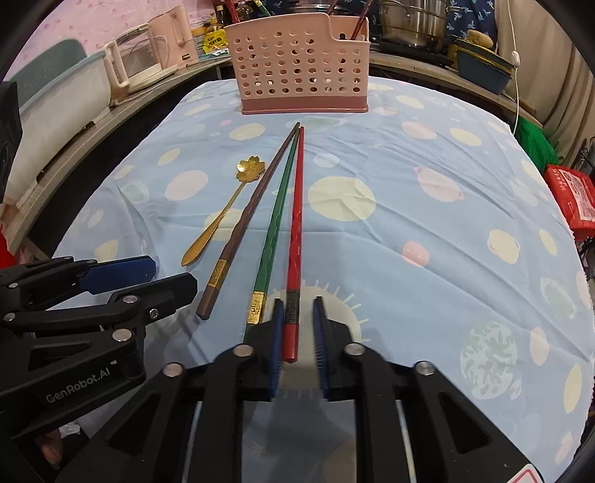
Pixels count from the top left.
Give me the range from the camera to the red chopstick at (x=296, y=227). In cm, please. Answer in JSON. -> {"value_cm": 15.7}
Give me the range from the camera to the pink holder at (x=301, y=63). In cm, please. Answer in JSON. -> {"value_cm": 21.7}
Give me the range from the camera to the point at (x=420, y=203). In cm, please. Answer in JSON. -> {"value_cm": 16.2}
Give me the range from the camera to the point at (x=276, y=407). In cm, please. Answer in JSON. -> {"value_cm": 9.6}
